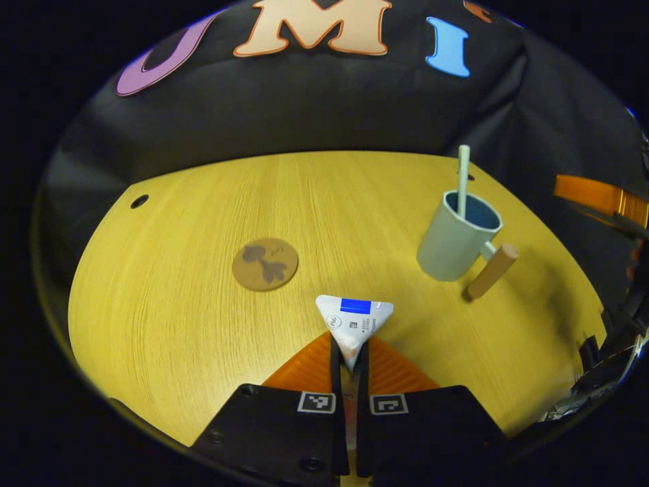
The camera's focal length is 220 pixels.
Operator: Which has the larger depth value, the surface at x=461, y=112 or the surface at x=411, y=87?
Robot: the surface at x=461, y=112
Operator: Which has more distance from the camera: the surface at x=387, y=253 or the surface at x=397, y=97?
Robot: the surface at x=397, y=97
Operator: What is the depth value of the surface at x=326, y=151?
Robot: approx. 22 inches
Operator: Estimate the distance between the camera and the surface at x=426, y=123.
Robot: approx. 20 inches
